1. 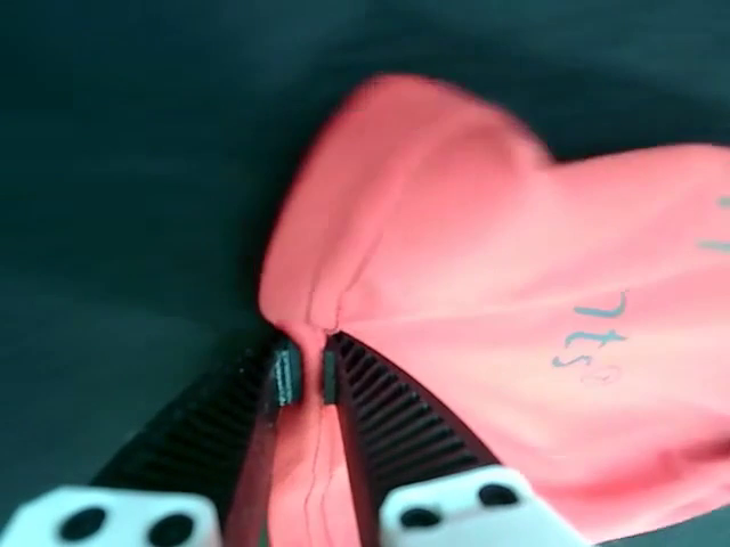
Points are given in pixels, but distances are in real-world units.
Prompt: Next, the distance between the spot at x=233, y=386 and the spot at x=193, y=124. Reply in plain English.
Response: Straight line: 5.9 centimetres.

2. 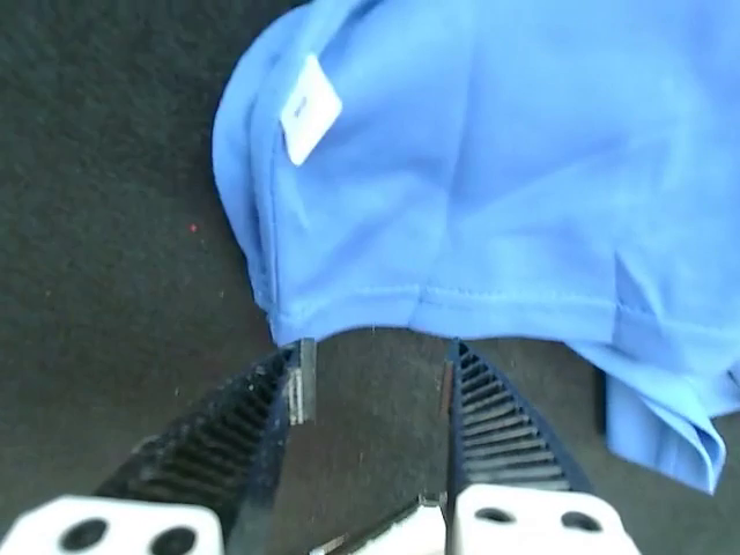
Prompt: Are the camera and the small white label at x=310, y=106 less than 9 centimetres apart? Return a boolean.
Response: False

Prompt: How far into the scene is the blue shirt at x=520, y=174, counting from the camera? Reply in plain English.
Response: 16.2 centimetres.

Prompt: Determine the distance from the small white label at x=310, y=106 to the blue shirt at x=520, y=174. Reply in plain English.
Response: Looks like 6.8 centimetres.

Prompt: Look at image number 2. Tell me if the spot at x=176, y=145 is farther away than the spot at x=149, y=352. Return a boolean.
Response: False

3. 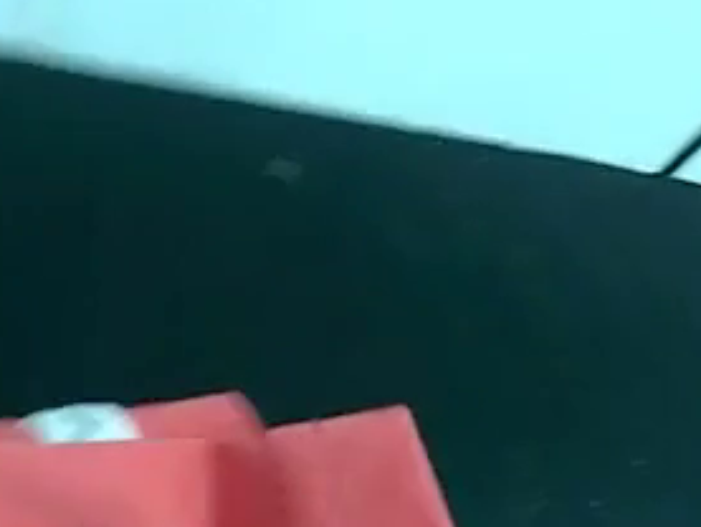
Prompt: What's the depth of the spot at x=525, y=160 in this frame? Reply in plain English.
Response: I'd estimate 31.0 centimetres.

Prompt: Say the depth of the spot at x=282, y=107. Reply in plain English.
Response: Roughly 27.5 centimetres from the viewpoint.

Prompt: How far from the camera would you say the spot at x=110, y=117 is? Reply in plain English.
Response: It's about 24.3 centimetres away.

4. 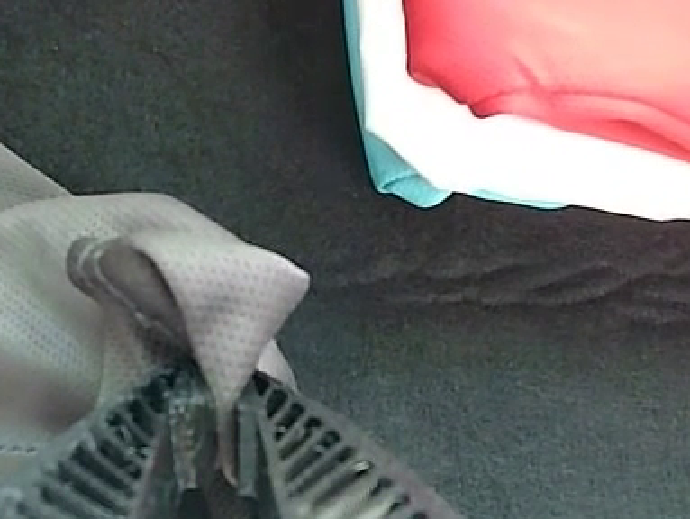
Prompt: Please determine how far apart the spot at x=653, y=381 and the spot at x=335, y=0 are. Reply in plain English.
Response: Straight line: 13.2 centimetres.

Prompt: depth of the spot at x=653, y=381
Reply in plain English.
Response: Around 22.7 centimetres.

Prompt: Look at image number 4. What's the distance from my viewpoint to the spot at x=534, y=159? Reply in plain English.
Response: About 18.0 centimetres from the camera.

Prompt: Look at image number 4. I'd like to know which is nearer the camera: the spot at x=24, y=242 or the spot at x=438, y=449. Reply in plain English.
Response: The spot at x=24, y=242, it seems.

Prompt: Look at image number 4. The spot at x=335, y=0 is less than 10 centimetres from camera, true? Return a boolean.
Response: False

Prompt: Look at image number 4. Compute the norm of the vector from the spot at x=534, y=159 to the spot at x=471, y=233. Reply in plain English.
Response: I get 4.6 centimetres.

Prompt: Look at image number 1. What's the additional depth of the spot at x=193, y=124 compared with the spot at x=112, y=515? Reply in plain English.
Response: The gap is 4.6 centimetres.

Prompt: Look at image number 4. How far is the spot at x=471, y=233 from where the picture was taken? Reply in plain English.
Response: About 22.4 centimetres.

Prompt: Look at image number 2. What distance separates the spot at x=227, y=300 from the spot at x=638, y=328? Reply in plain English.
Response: I get 13.5 centimetres.

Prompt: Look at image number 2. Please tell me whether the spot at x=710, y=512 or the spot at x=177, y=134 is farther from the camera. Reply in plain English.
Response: I think the spot at x=710, y=512.

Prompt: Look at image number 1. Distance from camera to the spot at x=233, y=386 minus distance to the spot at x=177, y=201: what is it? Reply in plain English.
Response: My estimate is -2.3 centimetres.

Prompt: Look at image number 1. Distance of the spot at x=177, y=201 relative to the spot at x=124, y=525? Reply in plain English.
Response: Just about 7.8 centimetres.

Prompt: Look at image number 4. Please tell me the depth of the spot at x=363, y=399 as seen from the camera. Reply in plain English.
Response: It's roughly 20.8 centimetres from the lens.

